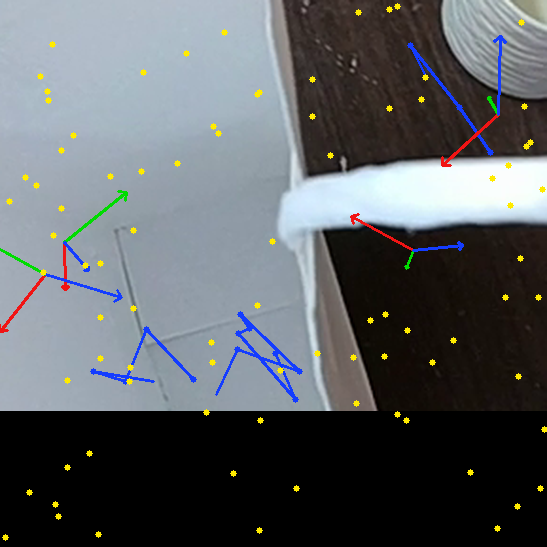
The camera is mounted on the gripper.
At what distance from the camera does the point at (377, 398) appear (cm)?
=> About 33.8 cm from the camera.
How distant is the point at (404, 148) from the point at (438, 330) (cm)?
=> My estimate is 10.5 cm.
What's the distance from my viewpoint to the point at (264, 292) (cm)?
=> 33.7 cm, roughly.
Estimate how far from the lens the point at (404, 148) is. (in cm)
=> Depth: 36.0 cm.
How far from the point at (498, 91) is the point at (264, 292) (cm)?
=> The distance is about 18.0 cm.
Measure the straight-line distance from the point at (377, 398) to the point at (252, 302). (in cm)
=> It comes to 8.7 cm.
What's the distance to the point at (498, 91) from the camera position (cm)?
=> Approximately 36.0 cm.
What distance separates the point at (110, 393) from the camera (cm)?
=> Around 25.3 cm.
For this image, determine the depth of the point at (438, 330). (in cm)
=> 34.3 cm.
